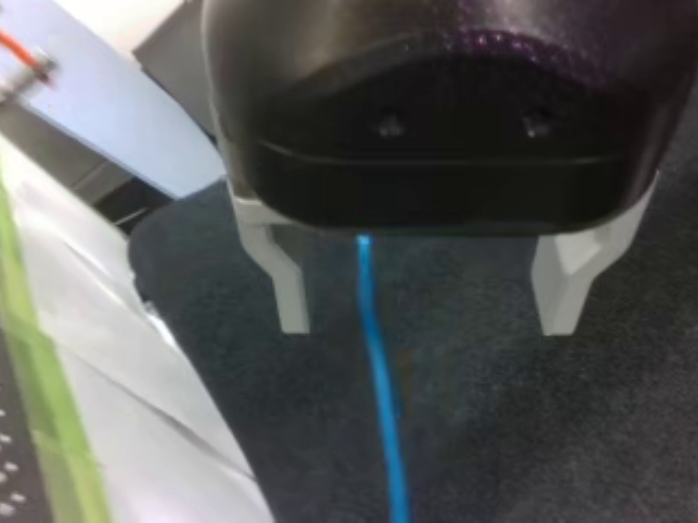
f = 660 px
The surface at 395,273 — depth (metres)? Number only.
0.826
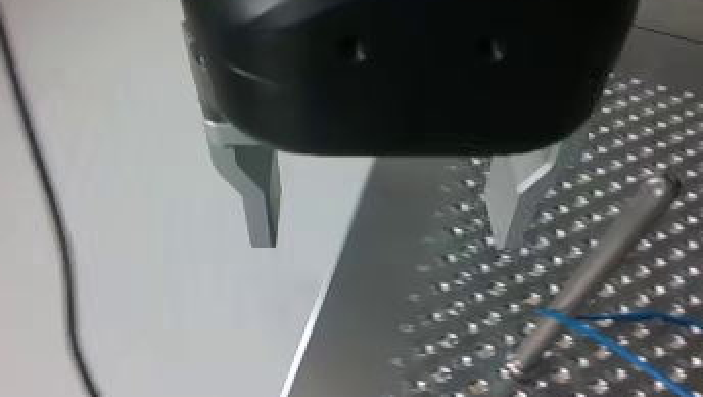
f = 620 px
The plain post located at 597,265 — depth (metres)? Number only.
0.244
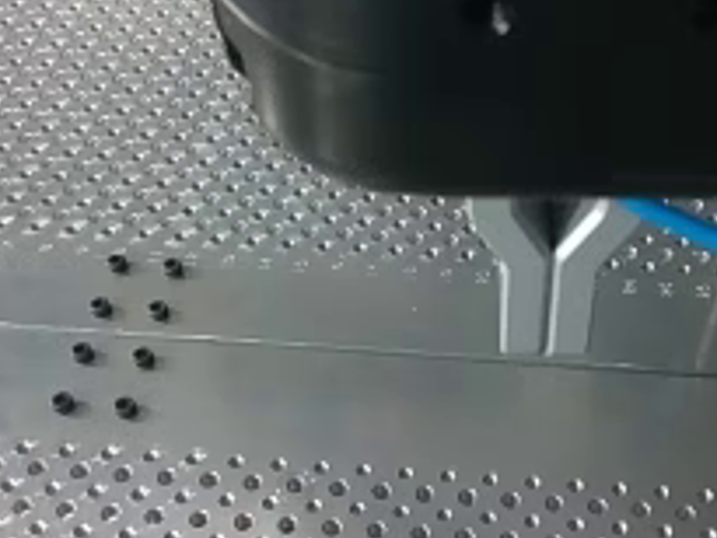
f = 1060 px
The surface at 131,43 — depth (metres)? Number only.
0.721
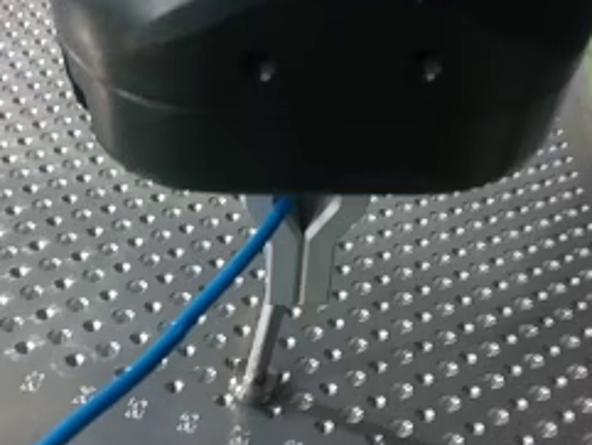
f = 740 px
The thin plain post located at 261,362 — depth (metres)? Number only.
0.280
